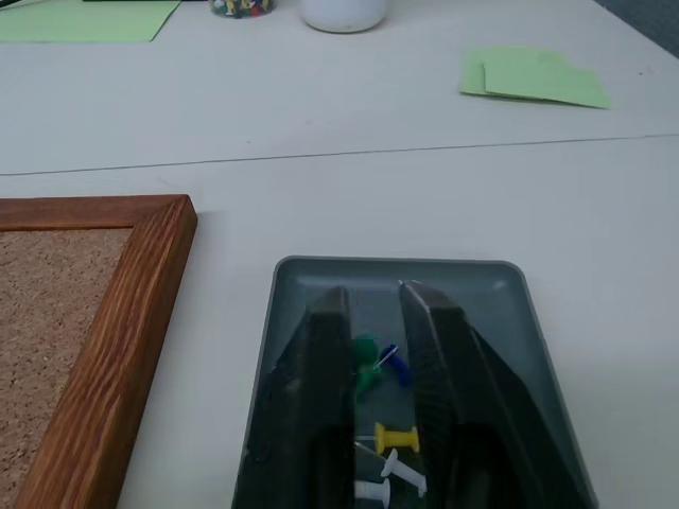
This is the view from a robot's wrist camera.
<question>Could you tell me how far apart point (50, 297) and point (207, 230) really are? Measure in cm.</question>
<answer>Roughly 6.7 centimetres</answer>
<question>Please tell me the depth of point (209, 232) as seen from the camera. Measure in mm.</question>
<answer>Roughly 191 millimetres</answer>
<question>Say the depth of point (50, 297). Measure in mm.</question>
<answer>Roughly 152 millimetres</answer>
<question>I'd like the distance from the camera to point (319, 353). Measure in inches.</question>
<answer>Roughly 2.7 inches</answer>
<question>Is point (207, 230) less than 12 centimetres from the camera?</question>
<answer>Nope</answer>
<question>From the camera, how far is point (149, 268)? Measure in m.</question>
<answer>Roughly 0.156 metres</answer>
